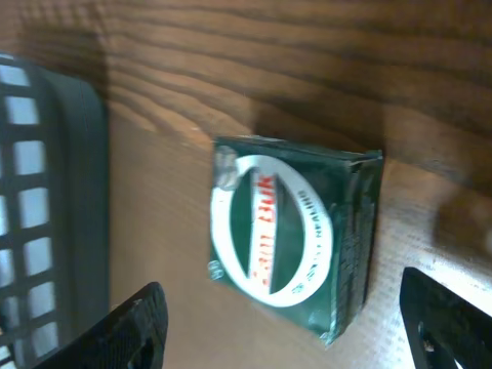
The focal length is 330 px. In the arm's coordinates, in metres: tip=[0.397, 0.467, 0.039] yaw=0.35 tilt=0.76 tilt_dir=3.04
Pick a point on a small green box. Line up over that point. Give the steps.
Small green box: at (294, 200)
Spot straight below the gripper: (313, 282)
Offset right in the image ≈ -0.007 m
Offset up in the image ≈ 0.027 m
Image right, in the arm's axes = (cos(yaw), sin(yaw)) = (cos(0.35), sin(0.35)) = (0.939, 0.343)
Image up, in the arm's axes = (-sin(yaw), cos(yaw)) = (-0.343, 0.939)
Move = offset right × image right + offset up × image up = -0.007 × (0.939, 0.343) + 0.027 × (-0.343, 0.939) = (-0.016, 0.023) m
Goal = tip + move = (0.397, 0.467) + (-0.016, 0.023) = (0.381, 0.490) m
Length of the move = √((-0.016)² + 0.023²) = 0.028 m
Already lined up (within 0.02 m)? 0.028 ≥ 0.02, so no
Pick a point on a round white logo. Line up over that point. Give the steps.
Round white logo: at (311, 275)
Spot straight below the gripper: (313, 282)
Offset right in the image ≈ -0.001 m
Offset up in the image ≈ 0.003 m
Image right, in the arm's axes = (cos(yaw), sin(yaw)) = (cos(0.35), sin(0.35)) = (0.939, 0.343)
Image up, in the arm's axes = (-sin(yaw), cos(yaw)) = (-0.343, 0.939)
Move = offset right × image right + offset up × image up = -0.001 × (0.939, 0.343) + 0.003 × (-0.343, 0.939) = (-0.002, 0.002) m
Goal = tip + move = (0.397, 0.467) + (-0.002, 0.002) = (0.395, 0.469) m
Length of the move = √((-0.002)² + 0.002²) = 0.003 m
Already lined up (within 0.02 m)? 0.003 < 0.02, so yes
